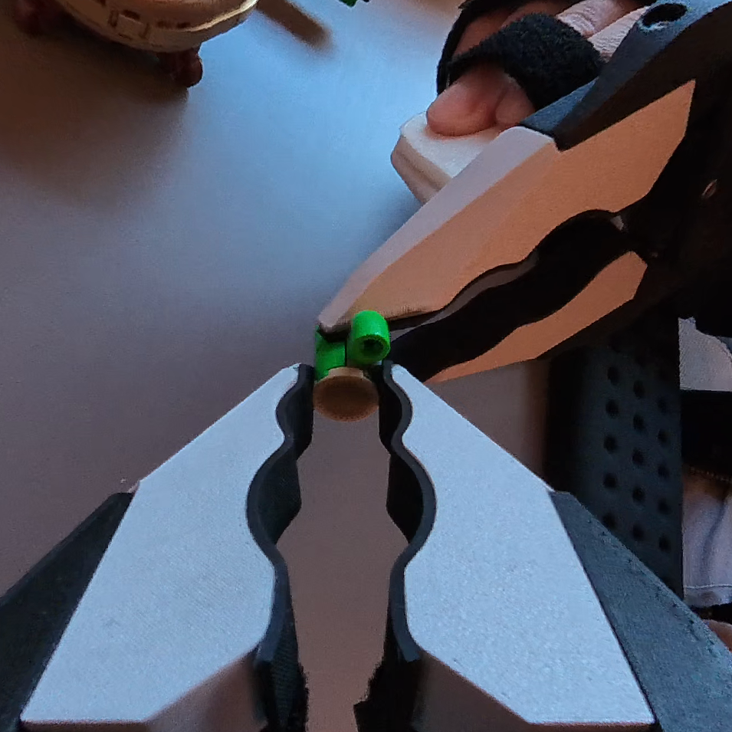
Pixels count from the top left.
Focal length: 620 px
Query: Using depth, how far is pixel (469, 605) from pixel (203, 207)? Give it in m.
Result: about 0.235 m
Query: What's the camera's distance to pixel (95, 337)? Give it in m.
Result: about 0.229 m
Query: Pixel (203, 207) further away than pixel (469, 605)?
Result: yes
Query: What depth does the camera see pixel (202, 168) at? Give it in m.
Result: about 0.278 m
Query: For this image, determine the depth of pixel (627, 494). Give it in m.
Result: about 0.330 m
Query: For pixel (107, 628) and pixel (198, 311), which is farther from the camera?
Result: pixel (198, 311)
